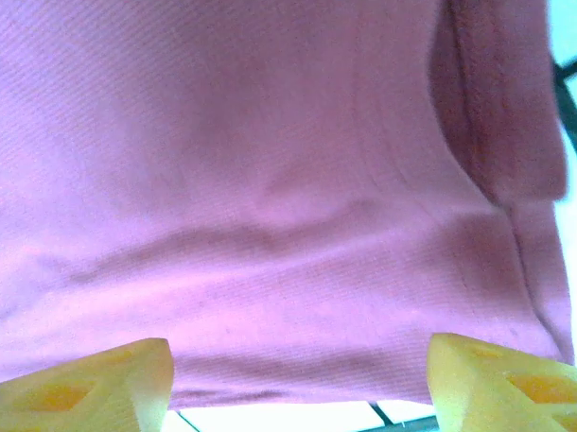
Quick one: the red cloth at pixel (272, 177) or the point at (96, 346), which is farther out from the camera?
The point at (96, 346).

